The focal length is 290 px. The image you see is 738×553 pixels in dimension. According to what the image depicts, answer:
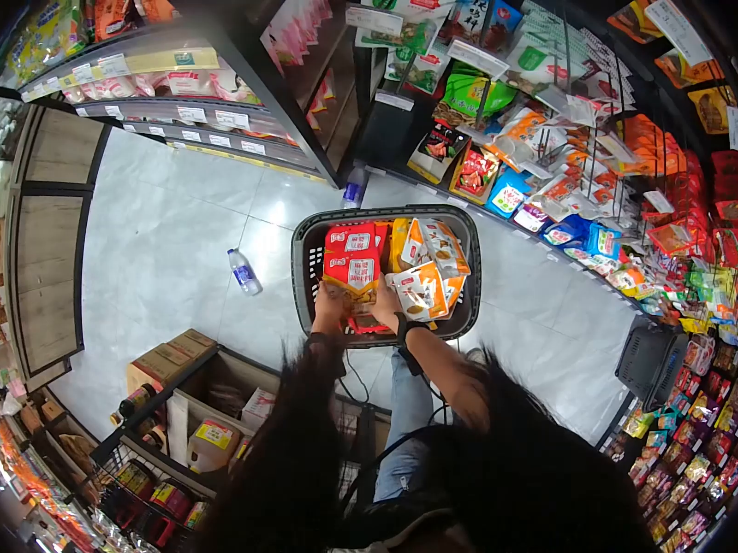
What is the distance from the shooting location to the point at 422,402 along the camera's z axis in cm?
69.0

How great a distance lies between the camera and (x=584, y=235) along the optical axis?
2.962 feet

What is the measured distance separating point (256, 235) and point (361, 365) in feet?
2.580

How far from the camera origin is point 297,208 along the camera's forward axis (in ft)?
3.875

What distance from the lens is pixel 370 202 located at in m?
1.224

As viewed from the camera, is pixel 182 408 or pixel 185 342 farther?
pixel 185 342

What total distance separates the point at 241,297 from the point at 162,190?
0.728m

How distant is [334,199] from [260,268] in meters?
0.449

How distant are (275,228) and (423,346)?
939 millimetres

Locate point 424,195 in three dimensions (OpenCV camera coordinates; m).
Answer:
(0.220, -0.317, 1.071)

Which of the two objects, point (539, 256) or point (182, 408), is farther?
point (539, 256)

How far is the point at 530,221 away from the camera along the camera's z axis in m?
0.993

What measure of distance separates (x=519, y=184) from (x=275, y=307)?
109.8 cm

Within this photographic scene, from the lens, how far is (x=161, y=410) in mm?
757

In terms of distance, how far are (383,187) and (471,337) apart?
2.500 ft

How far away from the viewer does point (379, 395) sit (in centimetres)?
126.2

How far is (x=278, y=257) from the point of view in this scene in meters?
1.185

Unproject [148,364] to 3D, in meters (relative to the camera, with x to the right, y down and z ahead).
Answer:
(-0.833, 0.333, 0.797)

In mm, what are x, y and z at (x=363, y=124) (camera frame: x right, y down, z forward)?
(-18, -602, 1009)

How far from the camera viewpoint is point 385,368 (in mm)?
1306
